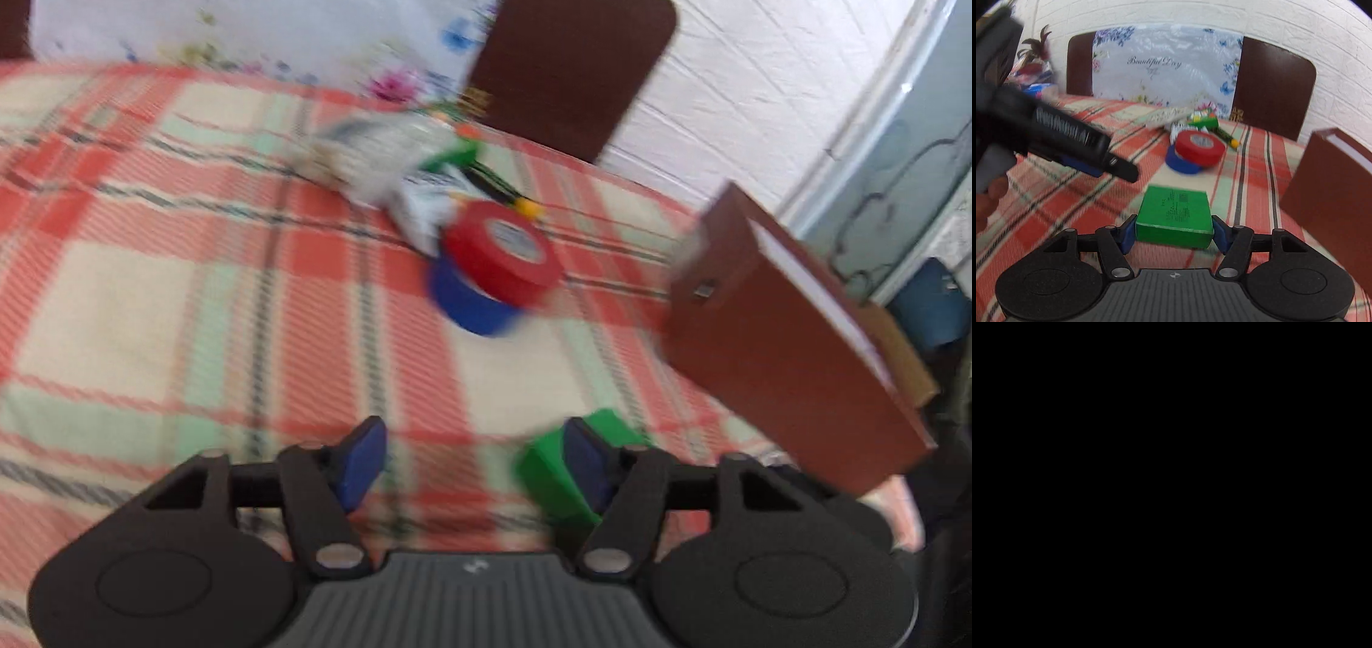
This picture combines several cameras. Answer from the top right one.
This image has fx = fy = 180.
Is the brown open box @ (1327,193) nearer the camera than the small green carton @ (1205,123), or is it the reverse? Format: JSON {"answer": "brown open box"}
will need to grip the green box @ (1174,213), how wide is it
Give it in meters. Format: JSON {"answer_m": 0.051}
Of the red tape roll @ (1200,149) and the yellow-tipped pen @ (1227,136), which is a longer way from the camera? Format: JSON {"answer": "yellow-tipped pen"}
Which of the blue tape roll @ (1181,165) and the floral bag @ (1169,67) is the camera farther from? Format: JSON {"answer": "floral bag"}
